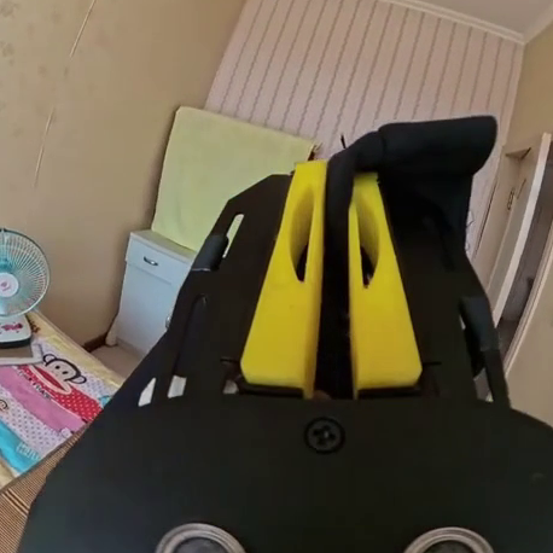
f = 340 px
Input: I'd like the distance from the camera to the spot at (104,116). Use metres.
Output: 1.75
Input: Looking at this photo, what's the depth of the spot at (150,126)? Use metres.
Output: 2.18
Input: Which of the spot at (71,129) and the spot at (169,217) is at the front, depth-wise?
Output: spot at (71,129)
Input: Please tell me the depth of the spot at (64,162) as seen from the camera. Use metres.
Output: 1.64
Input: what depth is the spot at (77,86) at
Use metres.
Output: 1.47
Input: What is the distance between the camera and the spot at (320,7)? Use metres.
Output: 2.33
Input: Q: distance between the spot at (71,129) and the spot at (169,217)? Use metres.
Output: 1.04
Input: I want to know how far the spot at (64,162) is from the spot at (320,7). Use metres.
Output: 2.44
